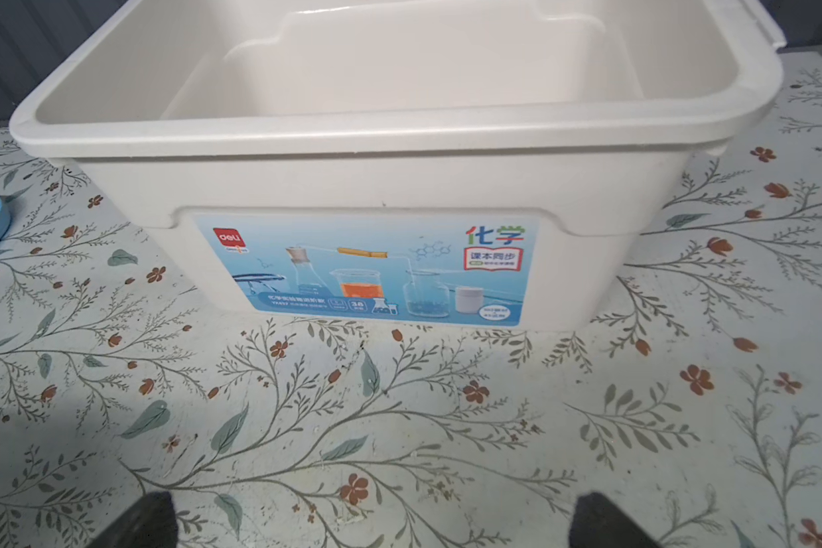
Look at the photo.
**Question:** Tell me if the tool tip is pointed at the white bin at pixel x=381, y=178 with no more than 0.02m of miss.
1: No 2: Yes
**Answer:** 1: No

**Question:** I'd like the distance from the camera to the white bin at pixel x=381, y=178.
1: 0.194m 2: 0.393m
**Answer:** 1: 0.194m

